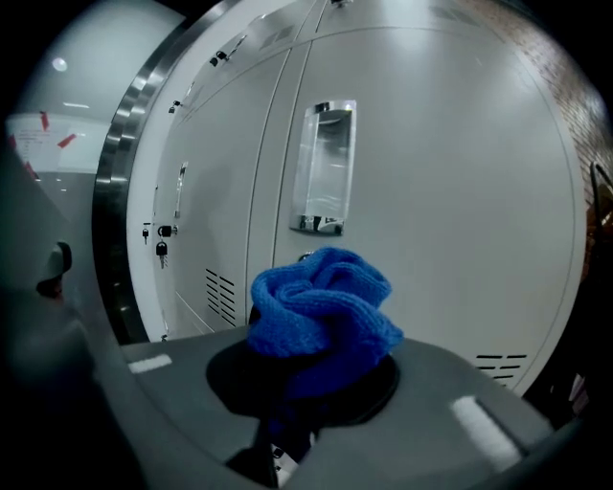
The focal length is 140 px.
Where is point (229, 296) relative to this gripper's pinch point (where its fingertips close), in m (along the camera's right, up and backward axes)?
(-0.083, -0.007, -0.043)

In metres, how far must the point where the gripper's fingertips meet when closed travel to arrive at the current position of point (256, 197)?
0.104

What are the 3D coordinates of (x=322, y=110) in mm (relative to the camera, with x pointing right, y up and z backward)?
(12, 106, -90)

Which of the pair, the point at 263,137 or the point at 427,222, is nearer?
the point at 427,222

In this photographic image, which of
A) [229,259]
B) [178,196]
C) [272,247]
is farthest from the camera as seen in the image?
[178,196]

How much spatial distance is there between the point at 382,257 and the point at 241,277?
0.126 m

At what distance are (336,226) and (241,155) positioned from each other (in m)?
0.127

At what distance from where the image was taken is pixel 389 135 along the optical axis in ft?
0.238

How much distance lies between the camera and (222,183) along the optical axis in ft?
0.481

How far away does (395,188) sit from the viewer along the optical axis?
0.245 ft

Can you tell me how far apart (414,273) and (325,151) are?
98 mm

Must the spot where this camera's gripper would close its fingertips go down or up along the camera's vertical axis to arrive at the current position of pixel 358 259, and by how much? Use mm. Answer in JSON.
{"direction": "up", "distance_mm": 42}

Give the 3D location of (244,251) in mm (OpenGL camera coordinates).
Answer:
(-60, -7, -132)

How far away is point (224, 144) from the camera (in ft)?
0.482

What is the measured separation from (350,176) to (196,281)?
248 millimetres

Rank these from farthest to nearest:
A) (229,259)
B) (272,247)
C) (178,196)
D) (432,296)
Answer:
(178,196)
(229,259)
(272,247)
(432,296)

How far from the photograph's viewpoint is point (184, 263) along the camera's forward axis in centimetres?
21.3

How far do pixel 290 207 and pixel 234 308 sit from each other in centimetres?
13.1

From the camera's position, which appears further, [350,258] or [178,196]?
[178,196]

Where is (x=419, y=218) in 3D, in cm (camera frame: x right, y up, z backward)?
(6.3, 1.5, -7.0)

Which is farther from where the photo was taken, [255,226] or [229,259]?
[229,259]

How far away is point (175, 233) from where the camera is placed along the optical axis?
23.1 centimetres

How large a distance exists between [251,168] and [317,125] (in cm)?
7.2

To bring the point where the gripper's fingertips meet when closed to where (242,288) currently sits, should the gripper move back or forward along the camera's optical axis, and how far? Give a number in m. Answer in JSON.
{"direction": "forward", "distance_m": 0.030}

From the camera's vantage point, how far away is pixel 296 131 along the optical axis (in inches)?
4.00

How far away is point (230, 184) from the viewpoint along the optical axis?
140 mm

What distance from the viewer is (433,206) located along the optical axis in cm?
6.5
